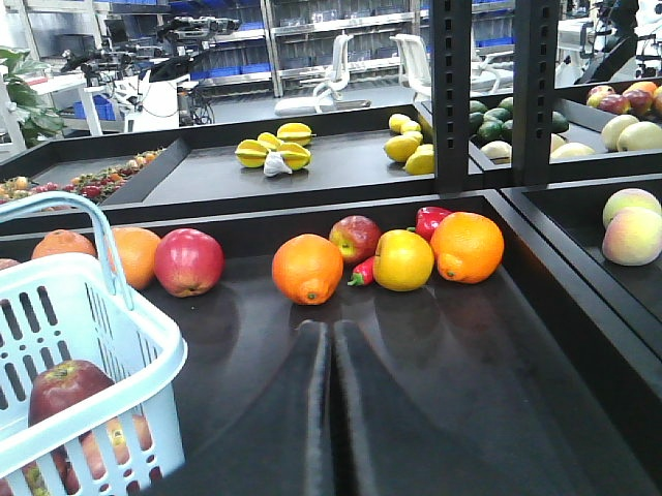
Estimate depth: the orange at column 307, row 268.
1. 25.3 inches 2. 17.3 inches
1
need distance the orange at column 307, row 268 to pixel column 33, row 374
1. 3.9 inches 2. 12.4 inches 3. 7.0 inches
2
distance camera pixel column 325, row 297
1. 25.8 inches 2. 18.0 inches
1
How far from the camera would you say pixel column 355, row 309 is?
1. 40.5 inches 2. 10.7 inches 3. 16.7 inches 4. 26.0 inches
4
Could you estimate how far pixel column 79, row 250 is from the camera?
1. 29.9 inches 2. 56.5 inches 3. 107.0 inches
1
What is the depth value of pixel column 33, row 374?
1. 21.2 inches 2. 13.6 inches
1
Tell me the distance between the camera and pixel column 193, row 207.
1. 35.6 inches 2. 18.4 inches
1
